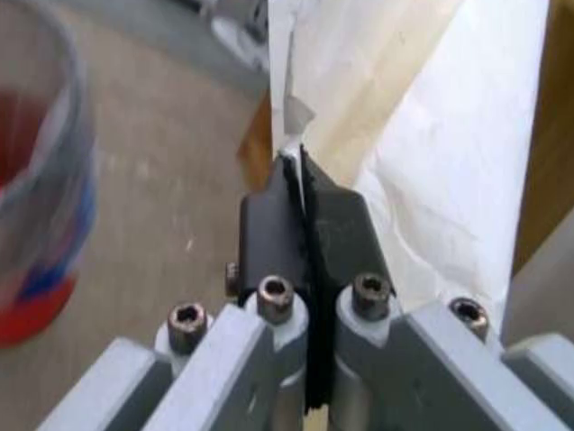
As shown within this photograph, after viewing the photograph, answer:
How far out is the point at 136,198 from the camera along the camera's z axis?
1.007m

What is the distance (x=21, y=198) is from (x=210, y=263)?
0.656m

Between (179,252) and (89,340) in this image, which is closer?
(89,340)

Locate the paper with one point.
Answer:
(443, 94)

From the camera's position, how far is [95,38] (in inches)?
53.05

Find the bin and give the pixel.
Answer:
(11, 156)

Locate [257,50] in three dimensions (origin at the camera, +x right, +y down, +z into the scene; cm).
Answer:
(-14.7, -59.7, 208.1)

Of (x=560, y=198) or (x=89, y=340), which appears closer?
(x=89, y=340)

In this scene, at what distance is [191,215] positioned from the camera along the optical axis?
3.549 ft

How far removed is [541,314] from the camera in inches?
42.67

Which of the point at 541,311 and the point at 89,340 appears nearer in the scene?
the point at 89,340

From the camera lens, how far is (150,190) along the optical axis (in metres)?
1.050

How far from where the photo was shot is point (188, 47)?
1.705m

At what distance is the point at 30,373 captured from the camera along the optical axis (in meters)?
0.650

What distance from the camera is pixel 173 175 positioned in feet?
3.740

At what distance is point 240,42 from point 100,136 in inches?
44.06

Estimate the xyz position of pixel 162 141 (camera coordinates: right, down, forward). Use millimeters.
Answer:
(-353, -157, 1210)

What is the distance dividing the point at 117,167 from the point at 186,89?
1.670 feet

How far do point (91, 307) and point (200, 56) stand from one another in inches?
44.21
